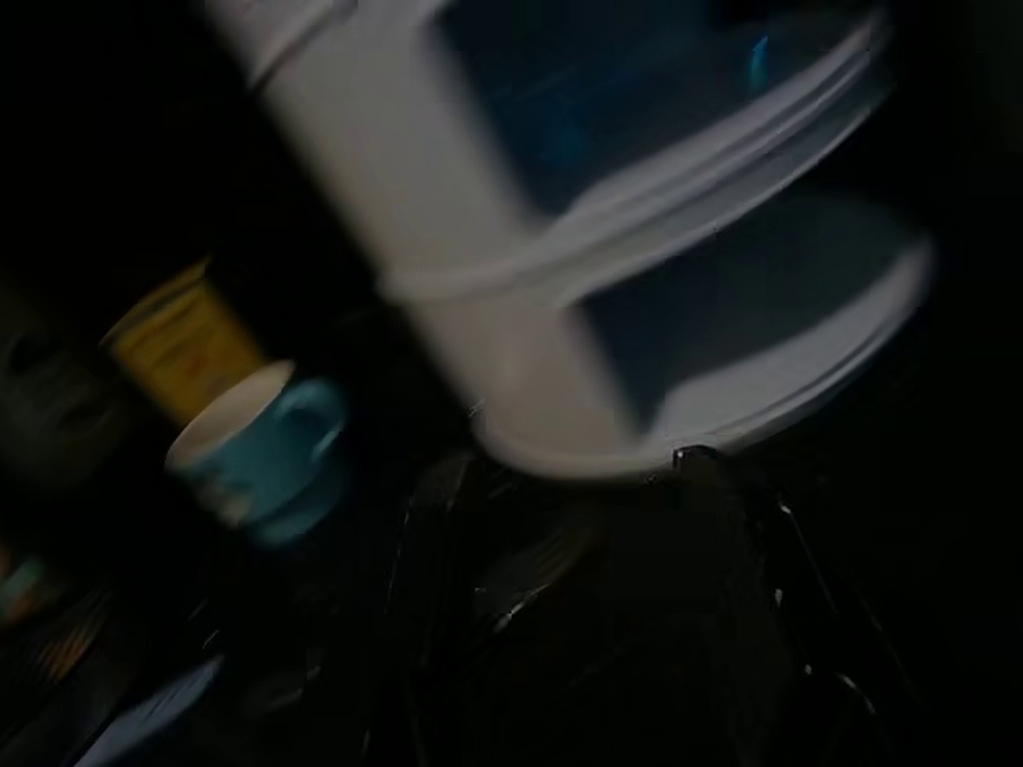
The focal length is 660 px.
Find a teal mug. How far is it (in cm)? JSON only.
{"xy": [253, 456], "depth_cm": 35.7}
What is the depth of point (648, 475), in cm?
28.2
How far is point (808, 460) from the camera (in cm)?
25.0
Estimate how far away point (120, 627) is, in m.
0.352
